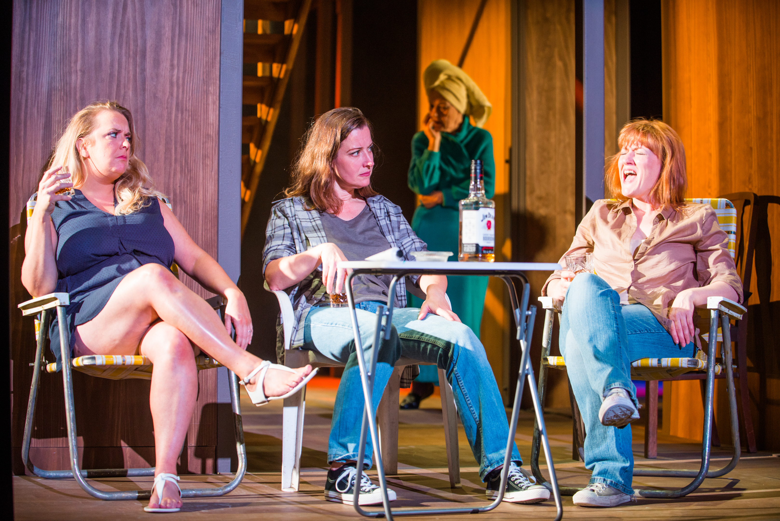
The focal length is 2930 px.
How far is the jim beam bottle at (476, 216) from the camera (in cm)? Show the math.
Endpoints: (476, 159), (476, 261)
Real size ≈ 32.4 cm
Size in pixels = 261 - 159 = 102 px
Depth = focal length × real size / size in pixels = 2930 × 32.4 / 102 = 930.7 cm
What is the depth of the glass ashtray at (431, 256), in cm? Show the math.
Endpoints: (410, 254), (452, 254)
Real size ≈ 13.6 cm
Size in pixels = 452 - 410 = 42 px
Depth = focal length × real size / size in pixels = 2930 × 13.6 / 42 = 948.8 cm
